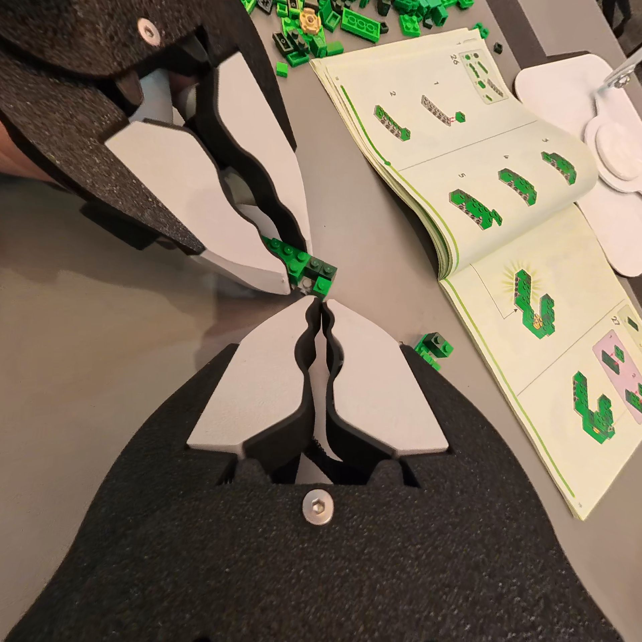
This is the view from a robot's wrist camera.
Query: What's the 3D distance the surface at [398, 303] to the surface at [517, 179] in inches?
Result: 5.3
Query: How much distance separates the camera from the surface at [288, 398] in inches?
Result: 3.0
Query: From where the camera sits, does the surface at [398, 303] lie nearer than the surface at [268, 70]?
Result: No.
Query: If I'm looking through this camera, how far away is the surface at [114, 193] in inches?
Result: 3.2
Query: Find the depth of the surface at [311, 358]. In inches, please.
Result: 4.3
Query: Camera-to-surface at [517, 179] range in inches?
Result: 8.0
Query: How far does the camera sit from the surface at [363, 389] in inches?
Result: 3.1
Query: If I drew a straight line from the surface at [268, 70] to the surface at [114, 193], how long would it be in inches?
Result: 3.3
